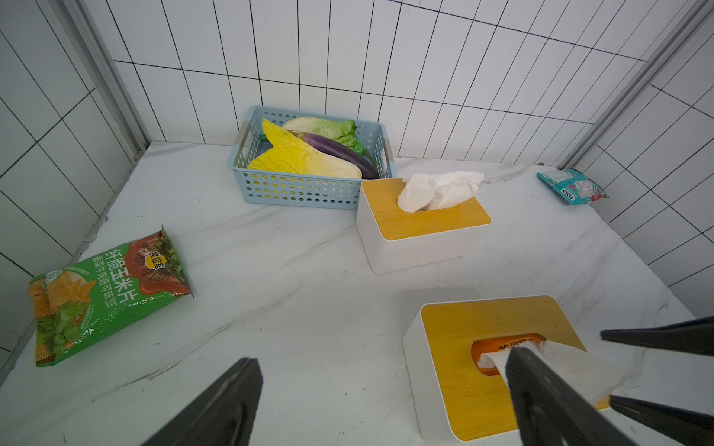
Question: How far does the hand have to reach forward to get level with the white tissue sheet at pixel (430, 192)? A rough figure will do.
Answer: Around 0.30 meters to go.

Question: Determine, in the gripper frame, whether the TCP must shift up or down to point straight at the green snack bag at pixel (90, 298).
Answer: Shift down.

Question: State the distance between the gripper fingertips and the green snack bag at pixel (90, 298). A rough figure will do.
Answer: It measures 0.38 meters.

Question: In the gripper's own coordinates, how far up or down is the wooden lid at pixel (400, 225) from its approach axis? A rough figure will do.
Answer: Shift 0.09 meters down.

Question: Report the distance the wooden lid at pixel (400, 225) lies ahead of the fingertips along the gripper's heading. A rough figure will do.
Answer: Estimated 0.28 meters.

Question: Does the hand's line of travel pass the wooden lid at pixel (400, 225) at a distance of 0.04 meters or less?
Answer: No.

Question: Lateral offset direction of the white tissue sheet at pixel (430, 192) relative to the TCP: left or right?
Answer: I'd say right.

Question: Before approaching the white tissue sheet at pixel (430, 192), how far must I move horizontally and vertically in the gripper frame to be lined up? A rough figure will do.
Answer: It's 0.09 meters right and 0.04 meters down.

